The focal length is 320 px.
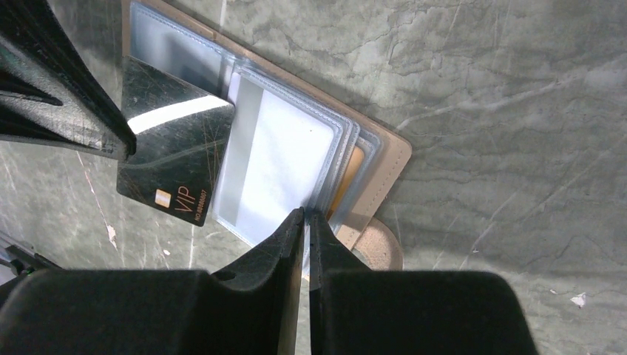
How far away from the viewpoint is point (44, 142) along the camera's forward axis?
0.156 m

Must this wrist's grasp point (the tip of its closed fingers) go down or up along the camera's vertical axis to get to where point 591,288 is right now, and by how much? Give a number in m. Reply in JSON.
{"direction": "down", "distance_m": 0.022}

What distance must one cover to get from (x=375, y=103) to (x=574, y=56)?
2.43 inches

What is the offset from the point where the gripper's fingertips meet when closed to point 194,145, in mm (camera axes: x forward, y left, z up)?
(14, 58, 34)

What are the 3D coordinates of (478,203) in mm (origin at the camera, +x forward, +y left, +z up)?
(122, -61, -10)

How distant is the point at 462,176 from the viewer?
0.397 feet

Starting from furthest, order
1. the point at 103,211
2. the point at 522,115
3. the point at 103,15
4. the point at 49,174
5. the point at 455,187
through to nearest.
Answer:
the point at 49,174 → the point at 103,211 → the point at 103,15 → the point at 455,187 → the point at 522,115

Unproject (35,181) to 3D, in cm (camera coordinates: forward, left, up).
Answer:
(34.3, 30.7, -0.6)

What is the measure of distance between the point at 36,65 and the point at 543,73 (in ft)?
0.637

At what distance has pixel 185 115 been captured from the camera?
15.8 cm

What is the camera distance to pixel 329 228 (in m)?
0.116

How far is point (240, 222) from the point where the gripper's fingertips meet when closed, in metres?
0.047

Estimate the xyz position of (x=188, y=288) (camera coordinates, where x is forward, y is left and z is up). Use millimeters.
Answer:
(32, 13, -11)

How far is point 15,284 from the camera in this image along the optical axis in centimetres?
46.4

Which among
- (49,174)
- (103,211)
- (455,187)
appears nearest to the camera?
(455,187)

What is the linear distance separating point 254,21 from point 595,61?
4.70 inches

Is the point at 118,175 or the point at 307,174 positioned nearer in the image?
the point at 307,174

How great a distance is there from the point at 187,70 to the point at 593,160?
166mm

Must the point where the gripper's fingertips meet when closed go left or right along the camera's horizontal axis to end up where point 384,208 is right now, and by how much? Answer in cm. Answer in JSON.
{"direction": "right", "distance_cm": 3.5}

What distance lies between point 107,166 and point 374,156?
0.736 feet

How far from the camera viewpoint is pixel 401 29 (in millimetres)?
109

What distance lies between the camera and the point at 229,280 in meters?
0.068

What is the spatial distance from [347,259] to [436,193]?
60 mm

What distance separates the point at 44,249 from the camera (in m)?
0.441

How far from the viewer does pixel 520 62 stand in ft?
0.320

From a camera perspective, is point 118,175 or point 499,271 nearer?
point 499,271

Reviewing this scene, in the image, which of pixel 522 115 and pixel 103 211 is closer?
pixel 522 115
